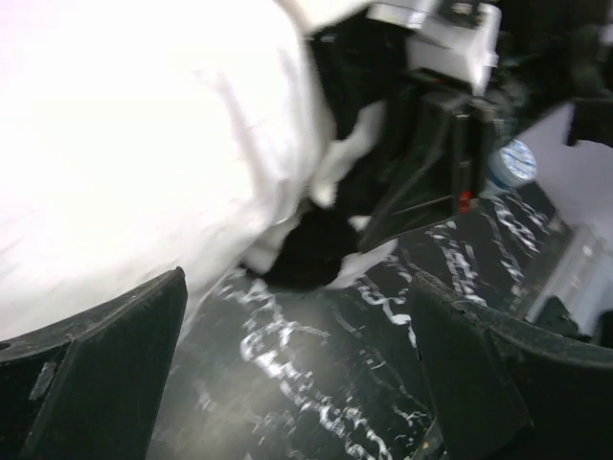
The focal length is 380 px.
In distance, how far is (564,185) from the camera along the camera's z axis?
0.635 metres

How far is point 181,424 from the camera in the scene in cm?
30.9

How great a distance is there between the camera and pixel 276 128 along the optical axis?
0.222 meters

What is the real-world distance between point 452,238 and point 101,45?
17.76 inches

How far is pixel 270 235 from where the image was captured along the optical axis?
31.2cm

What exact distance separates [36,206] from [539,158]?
2.332 feet

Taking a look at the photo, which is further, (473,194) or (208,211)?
(473,194)

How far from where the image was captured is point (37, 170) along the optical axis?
0.527ft

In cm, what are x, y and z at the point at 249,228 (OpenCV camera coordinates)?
(-3.1, -0.2, 23.4)

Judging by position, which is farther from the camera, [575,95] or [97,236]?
[575,95]

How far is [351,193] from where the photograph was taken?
0.921 feet

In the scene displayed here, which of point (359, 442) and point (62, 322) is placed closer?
point (62, 322)

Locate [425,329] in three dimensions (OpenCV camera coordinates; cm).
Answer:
(4.2, 3.2, 12.5)

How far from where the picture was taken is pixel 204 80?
0.649 ft

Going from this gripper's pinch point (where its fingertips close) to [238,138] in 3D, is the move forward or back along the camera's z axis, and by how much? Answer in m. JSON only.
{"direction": "forward", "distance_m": 0.062}

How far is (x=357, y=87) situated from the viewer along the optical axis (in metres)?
0.241

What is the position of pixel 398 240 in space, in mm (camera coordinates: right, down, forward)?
(122, 9, 460)

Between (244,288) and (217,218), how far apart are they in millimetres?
161

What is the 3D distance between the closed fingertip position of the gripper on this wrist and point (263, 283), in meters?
0.228

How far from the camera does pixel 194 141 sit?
198mm

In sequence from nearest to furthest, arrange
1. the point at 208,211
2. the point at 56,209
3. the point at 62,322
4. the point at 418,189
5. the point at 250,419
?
the point at 62,322 < the point at 56,209 < the point at 208,211 < the point at 418,189 < the point at 250,419

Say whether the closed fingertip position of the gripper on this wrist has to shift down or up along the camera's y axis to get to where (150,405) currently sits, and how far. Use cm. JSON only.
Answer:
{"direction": "down", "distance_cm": 3.5}

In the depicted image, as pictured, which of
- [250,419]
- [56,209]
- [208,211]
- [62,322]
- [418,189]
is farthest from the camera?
[250,419]

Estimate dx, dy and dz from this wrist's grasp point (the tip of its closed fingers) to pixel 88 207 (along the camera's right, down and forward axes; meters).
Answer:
(-0.096, -0.030, 0.023)

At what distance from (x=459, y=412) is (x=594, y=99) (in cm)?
24.4

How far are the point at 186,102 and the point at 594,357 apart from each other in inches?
7.55

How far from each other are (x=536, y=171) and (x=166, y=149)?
0.648m
